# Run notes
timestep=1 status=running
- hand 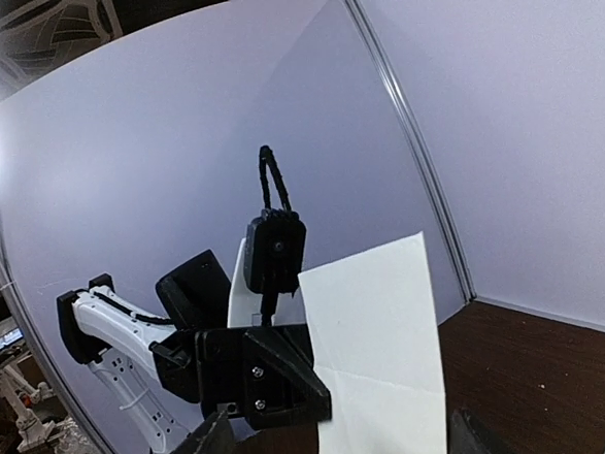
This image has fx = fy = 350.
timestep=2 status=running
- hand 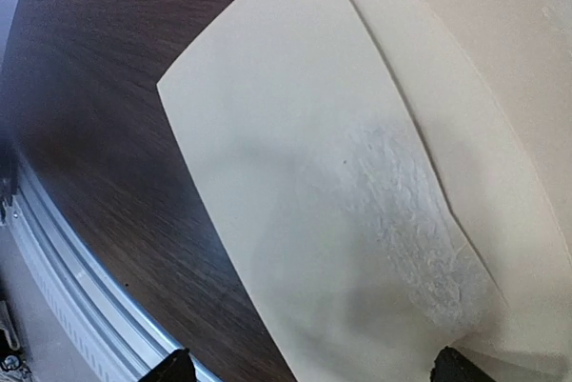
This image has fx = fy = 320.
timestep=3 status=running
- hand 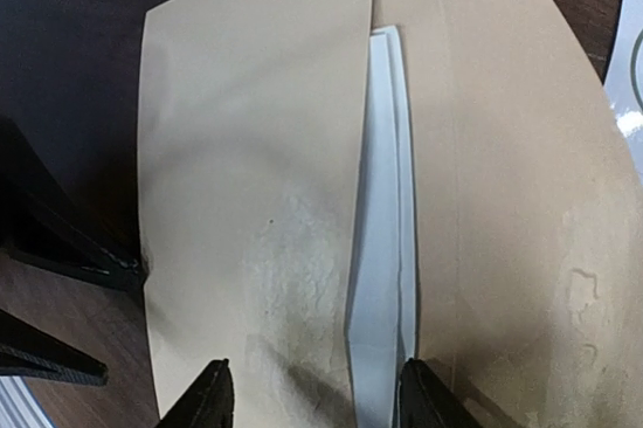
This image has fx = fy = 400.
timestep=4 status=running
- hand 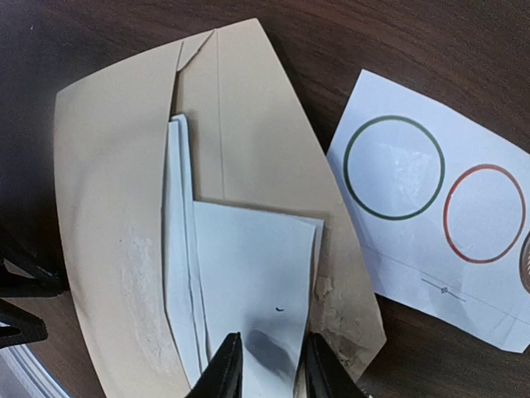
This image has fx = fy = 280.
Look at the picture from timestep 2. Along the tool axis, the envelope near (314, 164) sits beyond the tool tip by 3.9 centimeters.
